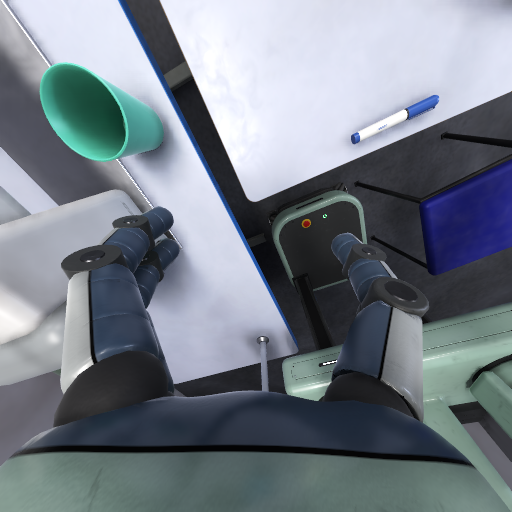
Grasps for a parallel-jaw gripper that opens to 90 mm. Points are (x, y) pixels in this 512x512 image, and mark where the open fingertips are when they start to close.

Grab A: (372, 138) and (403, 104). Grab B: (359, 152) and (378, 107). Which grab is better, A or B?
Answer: B

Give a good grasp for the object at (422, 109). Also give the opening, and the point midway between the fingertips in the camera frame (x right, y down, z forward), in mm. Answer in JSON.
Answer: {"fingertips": [[389, 107], [390, 132]], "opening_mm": 39, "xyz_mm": [237, -239, 323]}

